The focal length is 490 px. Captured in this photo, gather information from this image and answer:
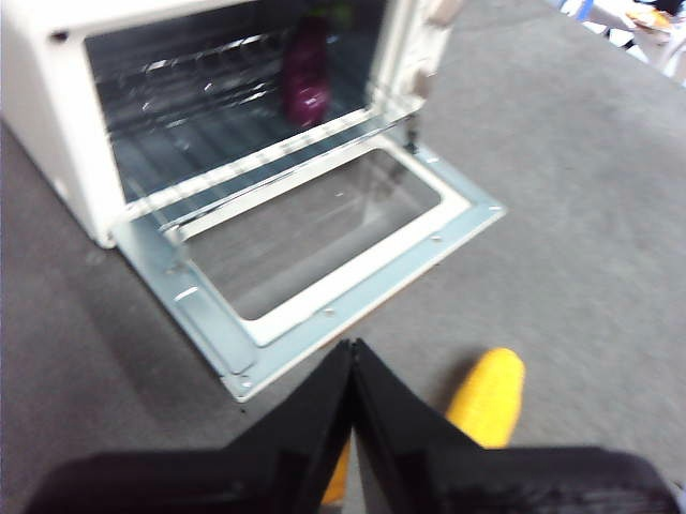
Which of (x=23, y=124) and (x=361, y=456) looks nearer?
(x=361, y=456)

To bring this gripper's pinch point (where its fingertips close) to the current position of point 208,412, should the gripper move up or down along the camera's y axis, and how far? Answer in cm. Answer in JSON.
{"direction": "down", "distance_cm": 7.8}

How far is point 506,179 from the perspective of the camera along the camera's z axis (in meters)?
0.545

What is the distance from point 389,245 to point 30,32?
264 millimetres

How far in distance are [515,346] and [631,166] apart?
0.340 meters

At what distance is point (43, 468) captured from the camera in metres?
0.300

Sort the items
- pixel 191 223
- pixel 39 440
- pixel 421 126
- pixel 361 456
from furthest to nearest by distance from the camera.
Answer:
pixel 421 126 → pixel 191 223 → pixel 39 440 → pixel 361 456

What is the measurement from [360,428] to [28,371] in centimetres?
31.9

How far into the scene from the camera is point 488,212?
0.436m

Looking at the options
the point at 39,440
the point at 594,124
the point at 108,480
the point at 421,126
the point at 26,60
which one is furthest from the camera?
the point at 594,124

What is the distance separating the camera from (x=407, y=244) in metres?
0.395

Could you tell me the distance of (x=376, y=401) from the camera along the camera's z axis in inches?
3.70

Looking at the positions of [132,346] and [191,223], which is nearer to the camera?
[132,346]

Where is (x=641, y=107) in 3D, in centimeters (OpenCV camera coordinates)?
(41.3, -21.4, 69.6)

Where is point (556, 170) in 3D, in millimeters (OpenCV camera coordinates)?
(241, -102, 571)

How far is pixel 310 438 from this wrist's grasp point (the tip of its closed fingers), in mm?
42

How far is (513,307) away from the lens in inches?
17.23

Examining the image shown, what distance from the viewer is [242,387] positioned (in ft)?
0.970

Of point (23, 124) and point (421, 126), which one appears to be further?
point (421, 126)

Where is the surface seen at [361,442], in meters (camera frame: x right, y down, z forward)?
(0.002, 0.041, 0.108)

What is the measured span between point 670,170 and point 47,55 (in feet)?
2.192

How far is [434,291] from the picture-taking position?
0.433 metres

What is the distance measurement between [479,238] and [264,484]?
0.454m

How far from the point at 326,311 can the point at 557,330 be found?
222 millimetres

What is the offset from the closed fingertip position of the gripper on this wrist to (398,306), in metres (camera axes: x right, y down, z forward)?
(0.039, 0.013, 0.293)

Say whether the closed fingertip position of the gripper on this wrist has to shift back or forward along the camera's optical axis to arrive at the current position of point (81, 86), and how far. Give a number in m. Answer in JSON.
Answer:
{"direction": "forward", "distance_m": 0.139}

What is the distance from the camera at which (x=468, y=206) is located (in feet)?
1.441
